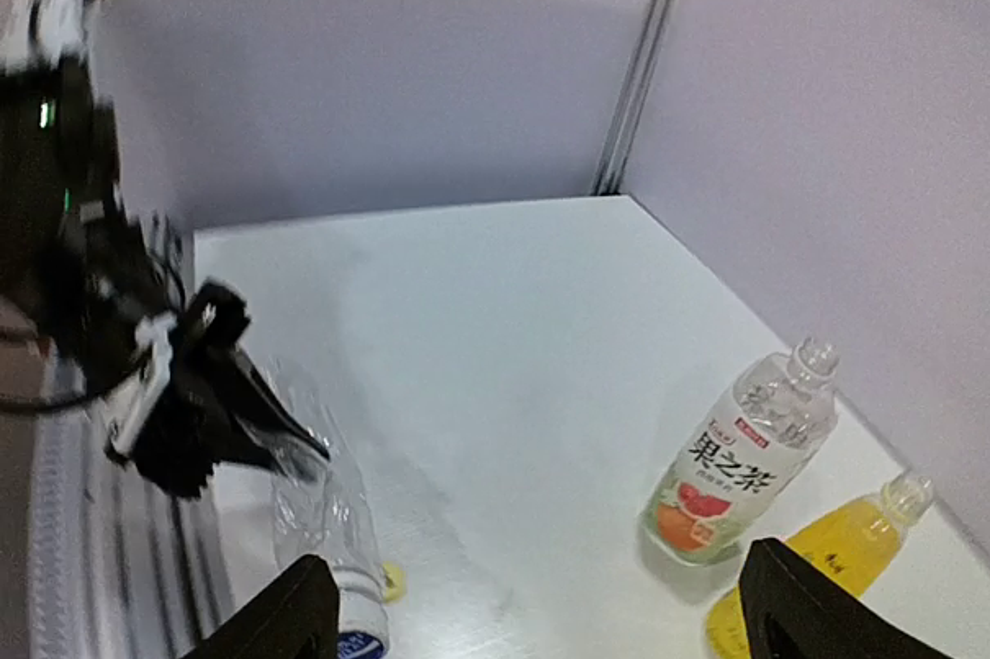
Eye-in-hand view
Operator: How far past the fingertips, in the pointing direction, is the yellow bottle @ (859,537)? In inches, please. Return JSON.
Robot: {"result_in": 5}
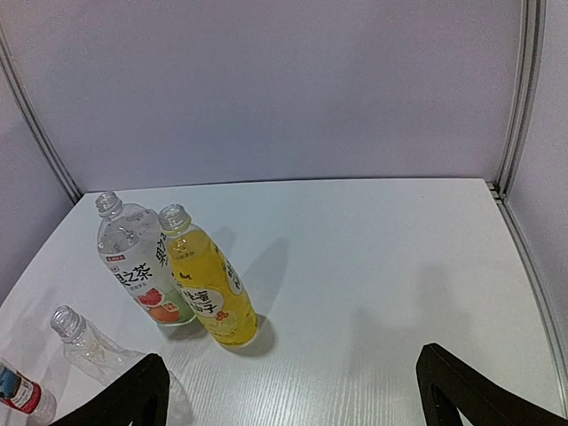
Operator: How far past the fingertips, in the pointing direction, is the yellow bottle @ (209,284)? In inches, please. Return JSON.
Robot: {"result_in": 7}
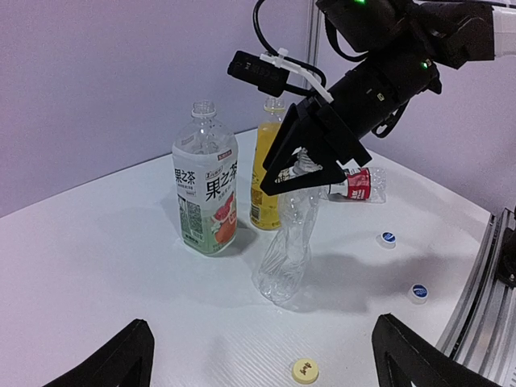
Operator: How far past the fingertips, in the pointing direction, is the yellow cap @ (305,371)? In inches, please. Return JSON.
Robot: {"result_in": 3}
